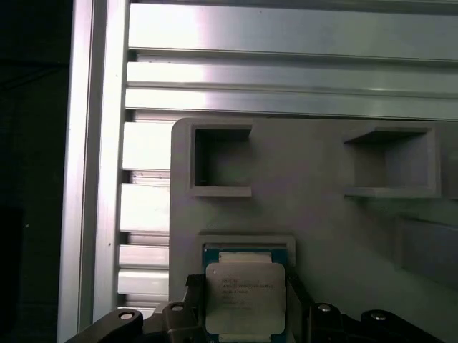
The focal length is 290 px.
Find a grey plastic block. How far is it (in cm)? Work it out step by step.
Position in the image: (396, 164)
Endpoints: (354, 161), (439, 160)
Size in the image = sqrt((439 - 354)^2 + (161 - 160)^2) = 85 px
Actual size: about 4.7 cm
Depth = focal length * actual size / size in the image = 290 * 4.7 / 85 = 16.0 cm
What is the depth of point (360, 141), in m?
0.172
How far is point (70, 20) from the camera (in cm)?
102.3
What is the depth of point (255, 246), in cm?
16.1
